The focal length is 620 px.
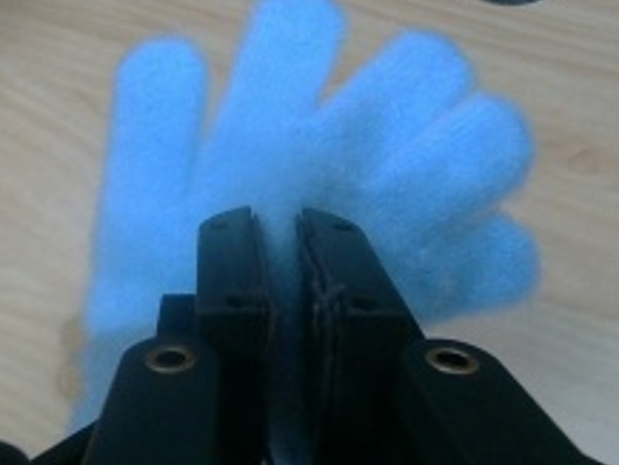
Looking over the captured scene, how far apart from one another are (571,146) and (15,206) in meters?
0.242

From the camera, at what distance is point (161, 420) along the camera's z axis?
2.38 inches

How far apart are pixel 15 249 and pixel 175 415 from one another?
21.9cm

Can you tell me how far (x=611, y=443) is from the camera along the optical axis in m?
0.217

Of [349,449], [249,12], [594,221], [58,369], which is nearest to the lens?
[349,449]

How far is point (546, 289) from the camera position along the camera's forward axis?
0.246m

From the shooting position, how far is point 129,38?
1.040 feet

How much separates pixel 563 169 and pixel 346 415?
22.4 cm

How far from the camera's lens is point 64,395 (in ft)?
0.716

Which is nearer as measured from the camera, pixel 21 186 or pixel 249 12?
pixel 21 186

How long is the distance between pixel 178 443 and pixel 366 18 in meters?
0.299

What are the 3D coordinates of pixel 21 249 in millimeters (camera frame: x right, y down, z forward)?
(-123, 7, 250)

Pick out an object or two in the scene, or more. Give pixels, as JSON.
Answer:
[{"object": "blue glove", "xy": [295, 152]}]

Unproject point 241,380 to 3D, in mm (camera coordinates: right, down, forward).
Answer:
(-9, 18, 77)

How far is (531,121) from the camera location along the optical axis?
289 millimetres

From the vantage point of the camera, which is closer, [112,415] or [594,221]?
[112,415]

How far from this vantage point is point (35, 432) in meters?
0.211

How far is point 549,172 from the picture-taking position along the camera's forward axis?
0.274m
